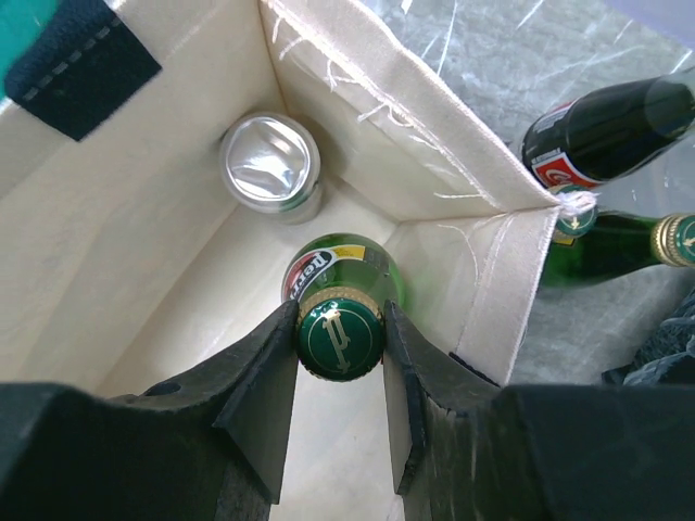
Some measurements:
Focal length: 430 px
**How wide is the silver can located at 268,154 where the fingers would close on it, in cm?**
~5.3 cm.

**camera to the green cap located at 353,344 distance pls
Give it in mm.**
~101 mm.

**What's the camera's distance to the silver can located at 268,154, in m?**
~0.231 m.

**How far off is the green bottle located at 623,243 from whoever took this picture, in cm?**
~25.2 cm.

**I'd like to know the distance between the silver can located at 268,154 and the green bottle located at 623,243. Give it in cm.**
~21.3 cm.

